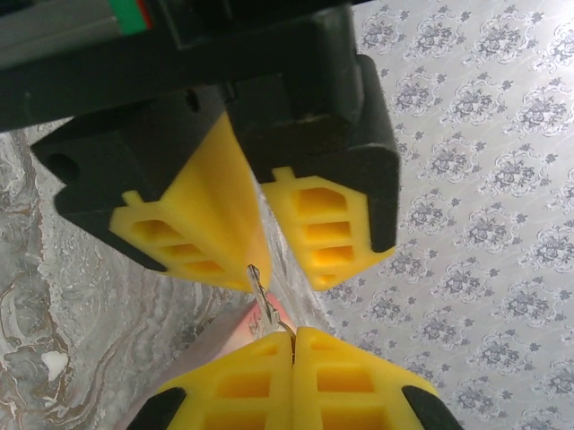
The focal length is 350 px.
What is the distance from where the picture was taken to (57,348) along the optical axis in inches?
11.08

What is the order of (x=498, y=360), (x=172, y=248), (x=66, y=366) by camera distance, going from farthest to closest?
(x=498, y=360), (x=66, y=366), (x=172, y=248)

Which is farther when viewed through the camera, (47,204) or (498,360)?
(498,360)

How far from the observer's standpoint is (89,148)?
6.2 centimetres

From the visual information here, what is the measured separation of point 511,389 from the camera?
1.695 feet

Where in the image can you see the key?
[264, 301]

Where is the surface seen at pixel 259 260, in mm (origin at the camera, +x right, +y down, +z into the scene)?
(-9, 14, 113)

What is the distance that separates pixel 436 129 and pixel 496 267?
0.737 ft

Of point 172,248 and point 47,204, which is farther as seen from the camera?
point 47,204

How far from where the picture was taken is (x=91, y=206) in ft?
0.236

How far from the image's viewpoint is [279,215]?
7.2 centimetres

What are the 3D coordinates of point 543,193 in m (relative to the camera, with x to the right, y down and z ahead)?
(0.352, -0.030, 0.479)

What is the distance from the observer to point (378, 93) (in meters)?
0.065

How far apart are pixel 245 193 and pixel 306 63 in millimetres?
66

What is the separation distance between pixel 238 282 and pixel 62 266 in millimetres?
280

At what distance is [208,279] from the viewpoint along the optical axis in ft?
0.343

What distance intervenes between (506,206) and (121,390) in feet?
1.730

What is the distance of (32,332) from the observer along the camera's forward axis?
10.76 inches
